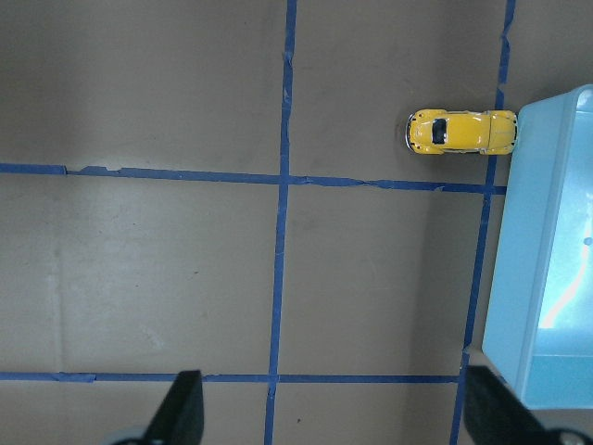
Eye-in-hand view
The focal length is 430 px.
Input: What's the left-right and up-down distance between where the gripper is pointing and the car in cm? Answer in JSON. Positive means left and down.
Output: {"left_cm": -13.1, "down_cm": -11.9}
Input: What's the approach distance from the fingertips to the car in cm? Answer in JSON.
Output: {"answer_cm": 30.7}
